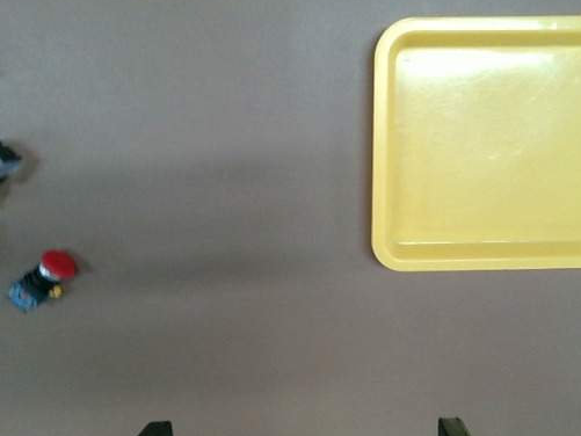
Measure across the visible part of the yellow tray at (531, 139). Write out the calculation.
Real size ≈ 26.8 cm
Opposite edges: (536, 16), (539, 267)
Size in the image = sqrt((539 - 536)^2 + (267 - 16)^2) = 251 px
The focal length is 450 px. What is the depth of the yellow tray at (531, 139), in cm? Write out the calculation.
Depth = focal length * real size / size in the image = 450 * 26.8 / 251 = 48.0 cm
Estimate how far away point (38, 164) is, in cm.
49.7
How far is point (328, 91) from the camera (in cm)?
47.8
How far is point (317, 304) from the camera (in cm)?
56.4
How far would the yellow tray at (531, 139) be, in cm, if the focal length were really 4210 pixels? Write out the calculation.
Depth = focal length * real size / size in the image = 4210 * 26.8 / 251 = 449.5 cm
